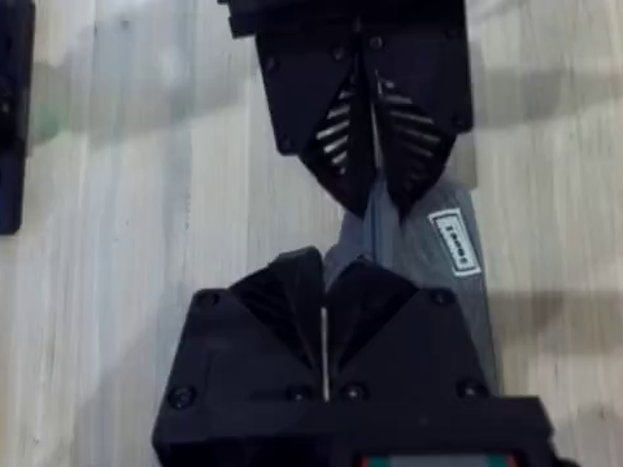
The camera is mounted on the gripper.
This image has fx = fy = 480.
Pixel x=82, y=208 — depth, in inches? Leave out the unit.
14.6

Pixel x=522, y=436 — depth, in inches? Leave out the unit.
4.0

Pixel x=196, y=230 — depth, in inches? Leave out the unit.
13.5

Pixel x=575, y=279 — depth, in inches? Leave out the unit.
10.8

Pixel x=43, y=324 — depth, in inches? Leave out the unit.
14.5

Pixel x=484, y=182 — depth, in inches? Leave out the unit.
11.5

